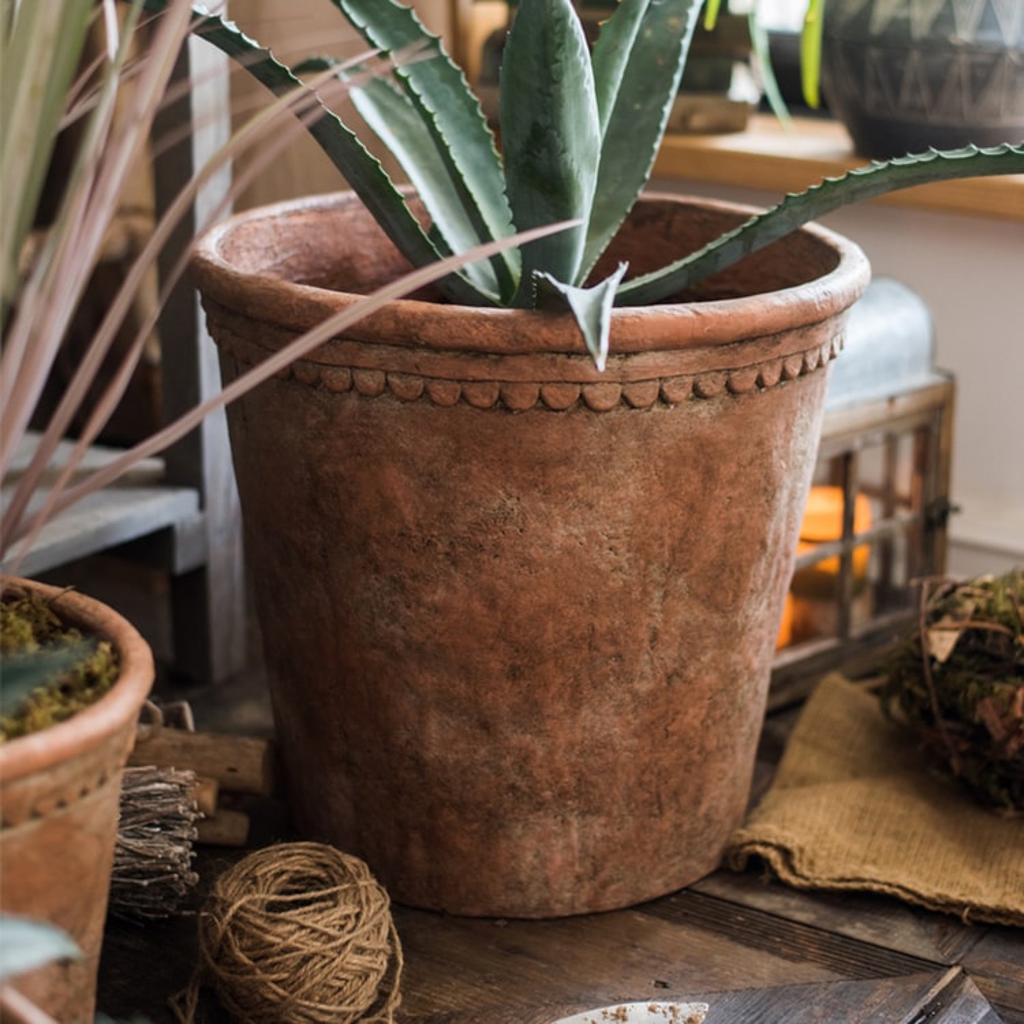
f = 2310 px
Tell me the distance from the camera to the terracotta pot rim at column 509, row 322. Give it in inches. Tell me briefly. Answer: Looks like 36.4 in.
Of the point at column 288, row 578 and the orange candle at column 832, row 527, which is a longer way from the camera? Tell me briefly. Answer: The orange candle at column 832, row 527 sits farther back.
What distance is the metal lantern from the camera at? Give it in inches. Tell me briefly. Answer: Depth: 53.5 in.
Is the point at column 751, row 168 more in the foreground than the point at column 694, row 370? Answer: no
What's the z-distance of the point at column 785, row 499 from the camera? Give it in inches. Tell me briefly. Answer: About 40.0 in.
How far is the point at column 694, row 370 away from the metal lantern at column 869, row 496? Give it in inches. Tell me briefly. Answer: About 17.0 in apart.
